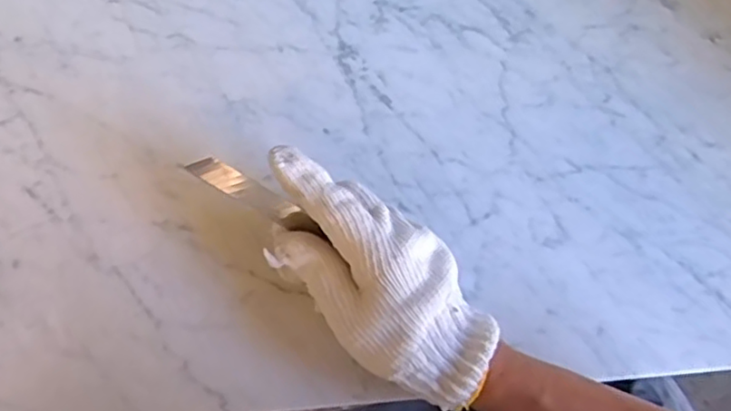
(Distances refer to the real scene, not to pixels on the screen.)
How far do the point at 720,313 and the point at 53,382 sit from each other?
418mm

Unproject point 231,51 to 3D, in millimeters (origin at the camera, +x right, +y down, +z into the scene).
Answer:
(-97, -111, 430)

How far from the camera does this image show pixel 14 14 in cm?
41.0

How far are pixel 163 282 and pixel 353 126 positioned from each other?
0.16 metres

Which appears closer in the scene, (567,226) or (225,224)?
(225,224)

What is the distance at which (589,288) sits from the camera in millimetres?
422

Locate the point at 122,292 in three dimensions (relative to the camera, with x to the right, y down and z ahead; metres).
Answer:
(-0.148, 0.052, 0.370)

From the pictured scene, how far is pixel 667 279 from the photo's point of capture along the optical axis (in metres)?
0.44

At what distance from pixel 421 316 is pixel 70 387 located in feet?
0.67

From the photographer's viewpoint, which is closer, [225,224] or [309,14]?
[225,224]

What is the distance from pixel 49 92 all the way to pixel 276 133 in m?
0.16

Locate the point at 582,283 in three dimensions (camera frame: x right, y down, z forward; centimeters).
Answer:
(13.9, 4.9, 42.2)

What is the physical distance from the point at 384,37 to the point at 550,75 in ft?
0.42

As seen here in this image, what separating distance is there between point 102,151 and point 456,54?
0.26m

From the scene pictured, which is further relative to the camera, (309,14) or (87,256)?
(309,14)

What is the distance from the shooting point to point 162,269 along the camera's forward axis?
0.38 meters

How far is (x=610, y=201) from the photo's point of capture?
444 millimetres

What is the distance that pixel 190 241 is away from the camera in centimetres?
38.3

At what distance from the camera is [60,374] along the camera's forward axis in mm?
352

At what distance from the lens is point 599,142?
45.8 centimetres

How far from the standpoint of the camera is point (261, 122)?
41.6 cm
